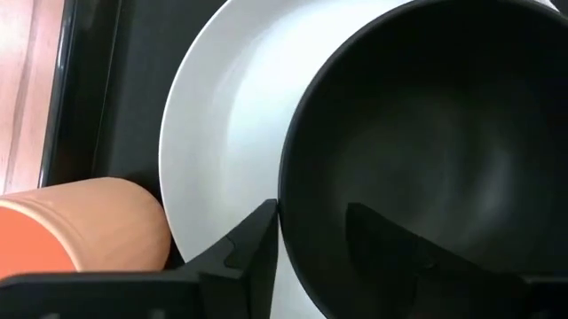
Of the two, point <43, 216> and point <248, 240>, which one is farther back?
[A] point <248, 240>
[B] point <43, 216>
B
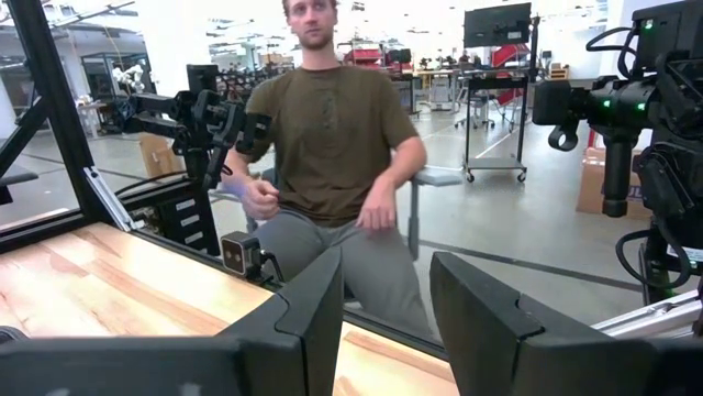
Of the two, point <137, 211> and point <43, 43>, which one is farther back?
[A] point <43, 43>
[B] point <137, 211>
B
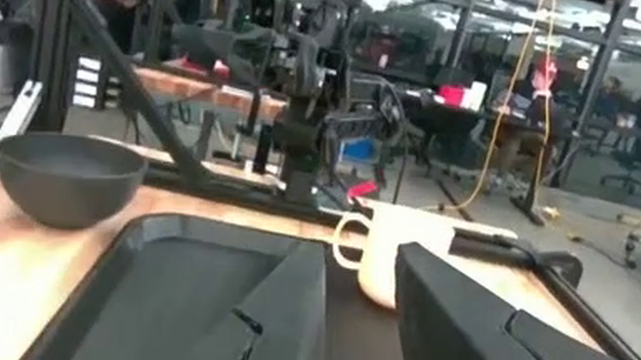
Of the two, point <553, 279> and point <625, 129>, which one is farther back?
[A] point <553, 279>
[B] point <625, 129>
B
